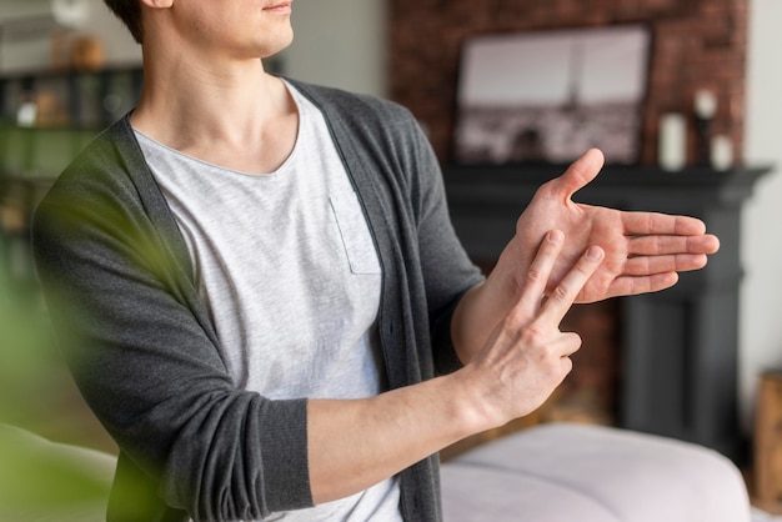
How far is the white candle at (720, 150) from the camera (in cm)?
382.8
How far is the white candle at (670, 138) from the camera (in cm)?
393.8
